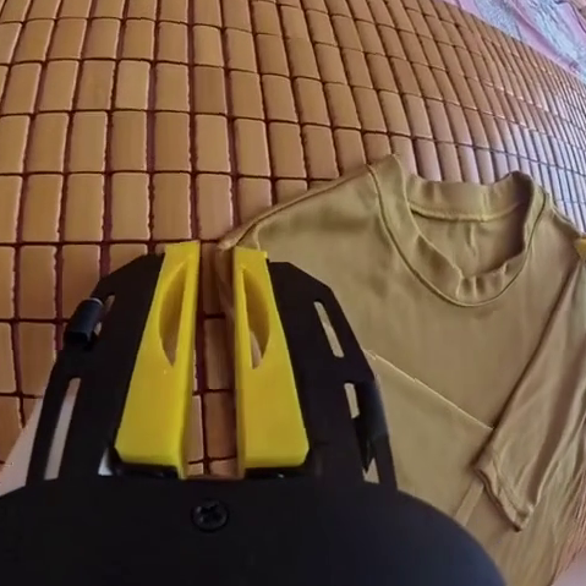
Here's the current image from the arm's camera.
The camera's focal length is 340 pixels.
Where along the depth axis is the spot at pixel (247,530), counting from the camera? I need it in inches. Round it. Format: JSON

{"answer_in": 2}

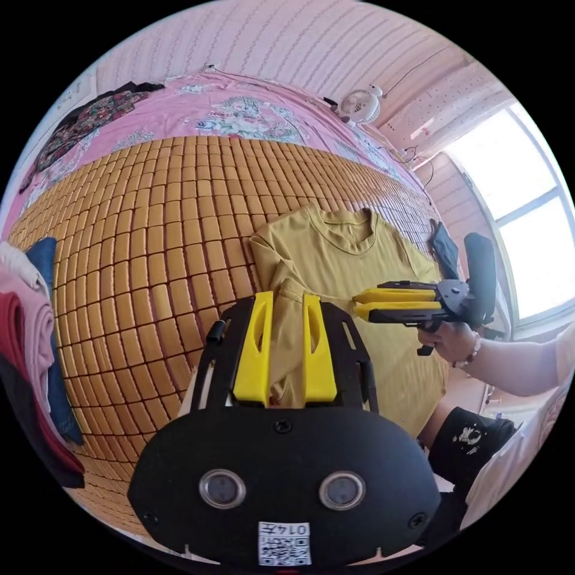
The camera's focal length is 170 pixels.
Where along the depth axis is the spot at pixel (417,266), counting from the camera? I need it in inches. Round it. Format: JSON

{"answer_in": 15}

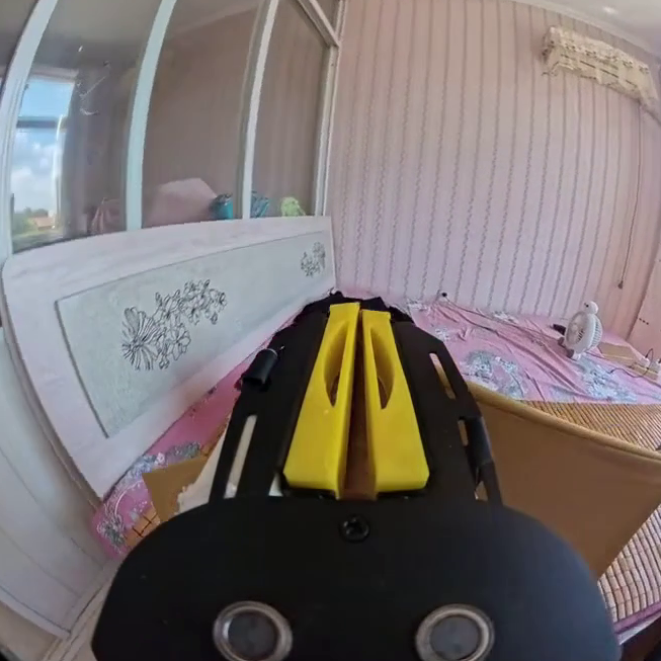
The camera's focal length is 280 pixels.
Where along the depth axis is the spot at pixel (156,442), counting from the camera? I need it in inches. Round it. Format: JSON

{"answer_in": 27}

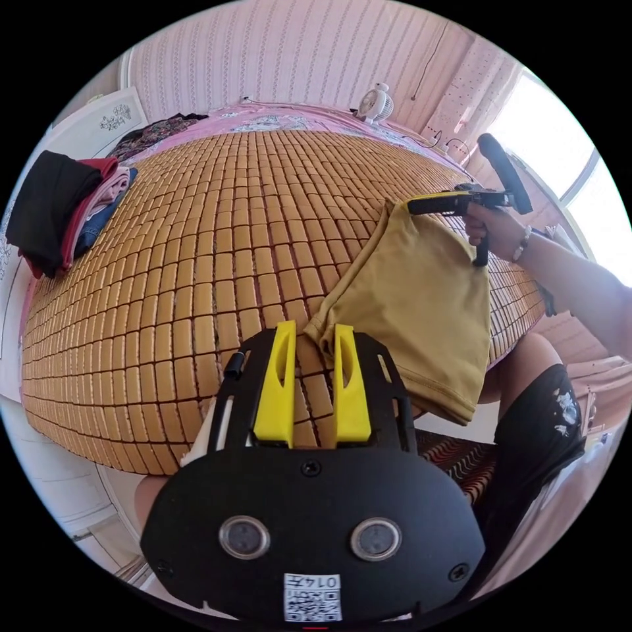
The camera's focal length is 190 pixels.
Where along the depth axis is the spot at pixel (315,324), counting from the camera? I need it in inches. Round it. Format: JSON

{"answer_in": 7}

